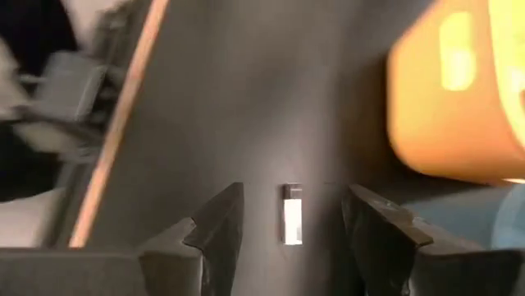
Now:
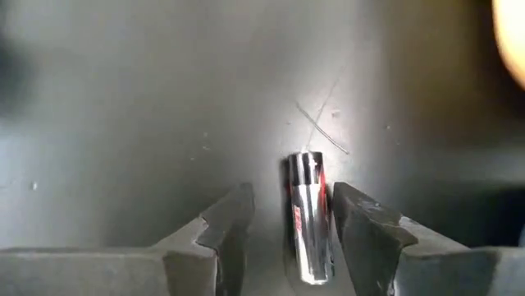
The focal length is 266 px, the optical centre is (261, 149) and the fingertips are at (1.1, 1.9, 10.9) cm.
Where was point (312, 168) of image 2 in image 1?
[298, 192]
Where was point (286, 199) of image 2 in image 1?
[279, 208]
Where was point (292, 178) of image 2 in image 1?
[286, 196]
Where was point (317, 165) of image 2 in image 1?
[301, 191]
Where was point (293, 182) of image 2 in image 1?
[286, 199]
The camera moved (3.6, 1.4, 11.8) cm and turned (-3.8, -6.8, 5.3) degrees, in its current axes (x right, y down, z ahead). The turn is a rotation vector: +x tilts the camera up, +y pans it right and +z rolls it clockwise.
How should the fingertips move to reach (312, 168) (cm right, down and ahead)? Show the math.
In image 1: (298, 192)
Lens distortion: small, but there's too little parallax to triangulate reliably
Estimated depth ≈ 10.4 cm
Right of the camera = (x - centre x) * depth / focal length = (312 - 261) * 10.4 / 266 = 2.0 cm
Down from the camera = (y - centre y) * depth / focal length = (168 - 149) * 10.4 / 266 = 0.7 cm
Offset = (right, down, depth) - fingertips = (2.0, 0.7, 10.4) - (1.1, 1.9, 10.9) = (0.9, -1.2, -0.5) cm
Between the fingers? maybe
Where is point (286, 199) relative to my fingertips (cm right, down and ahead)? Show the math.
In image 1: (279, 208)
Lens distortion: small, but there's too little parallax to triangulate reliably
Estimated depth ≈ 11.3 cm
Right of the camera = (x - centre x) * depth / focal length = (286 - 261) * 11.3 / 266 = 1.1 cm
Down from the camera = (y - centre y) * depth / focal length = (199 - 149) * 11.3 / 266 = 2.1 cm
Offset = (right, down, depth) - fingertips = (1.1, 2.1, 11.3) - (1.1, 1.9, 10.9) = (0.0, 0.2, 0.4) cm
Between the fingers? yes
